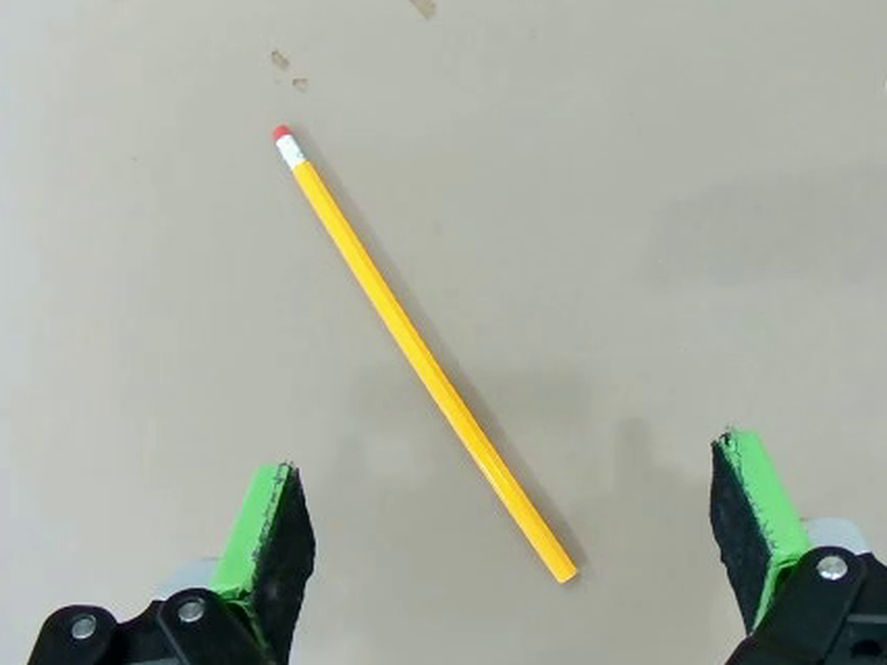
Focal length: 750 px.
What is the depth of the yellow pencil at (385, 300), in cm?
25.8
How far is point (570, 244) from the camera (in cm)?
24.7
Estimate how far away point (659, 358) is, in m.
0.239
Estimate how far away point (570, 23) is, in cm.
25.5
